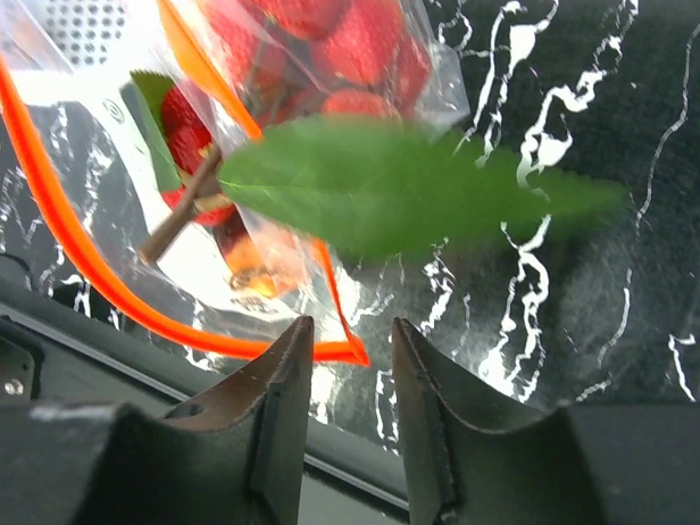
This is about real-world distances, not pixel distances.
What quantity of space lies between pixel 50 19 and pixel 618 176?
16.93 inches

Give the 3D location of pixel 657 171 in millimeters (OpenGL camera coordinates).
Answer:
(155, 46, -221)

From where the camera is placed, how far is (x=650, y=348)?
8.86 inches

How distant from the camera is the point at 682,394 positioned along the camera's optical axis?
0.724 ft

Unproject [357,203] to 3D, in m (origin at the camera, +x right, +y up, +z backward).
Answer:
(0.002, 0.016, -0.119)

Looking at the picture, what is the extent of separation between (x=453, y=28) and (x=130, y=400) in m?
0.358

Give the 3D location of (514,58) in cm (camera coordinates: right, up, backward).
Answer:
(9.0, 11.2, -24.3)

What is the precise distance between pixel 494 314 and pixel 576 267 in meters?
0.050

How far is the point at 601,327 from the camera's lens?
23.3cm

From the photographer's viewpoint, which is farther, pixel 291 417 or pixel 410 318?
pixel 410 318

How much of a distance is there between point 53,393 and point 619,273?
0.449 metres

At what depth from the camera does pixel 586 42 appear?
0.230 m

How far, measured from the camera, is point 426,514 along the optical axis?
75 mm

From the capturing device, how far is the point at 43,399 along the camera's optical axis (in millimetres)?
396

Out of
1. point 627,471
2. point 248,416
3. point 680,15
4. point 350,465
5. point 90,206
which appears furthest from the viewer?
point 90,206

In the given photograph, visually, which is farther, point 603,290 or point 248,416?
point 603,290

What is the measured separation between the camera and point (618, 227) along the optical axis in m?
0.228

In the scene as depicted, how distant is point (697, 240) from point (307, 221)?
207 millimetres

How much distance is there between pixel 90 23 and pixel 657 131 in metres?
0.399

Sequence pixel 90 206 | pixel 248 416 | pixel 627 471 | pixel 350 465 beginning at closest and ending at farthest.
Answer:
pixel 627 471 → pixel 248 416 → pixel 350 465 → pixel 90 206

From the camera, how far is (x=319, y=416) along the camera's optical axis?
29.8 centimetres

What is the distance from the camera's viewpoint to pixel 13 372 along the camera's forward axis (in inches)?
15.78

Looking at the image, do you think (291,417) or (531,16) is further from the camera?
(531,16)
